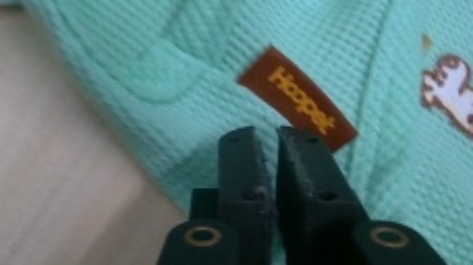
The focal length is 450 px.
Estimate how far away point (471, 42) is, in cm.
12.4
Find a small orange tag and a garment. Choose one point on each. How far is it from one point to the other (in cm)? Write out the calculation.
Small orange tag: pixel (279, 81), depth ≈ 10.2 cm
Garment: pixel (461, 5), depth ≈ 12.8 cm
Difference in the image plane ≈ 6.1 cm
Depth difference = 12.8 - 10.2 = 2.6 cm
Straight-line distance = √(difference in the image plane² + depth difference²) = √(6.1² + 2.6²) = 6.6 cm
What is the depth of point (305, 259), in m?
0.073
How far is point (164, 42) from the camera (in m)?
0.104
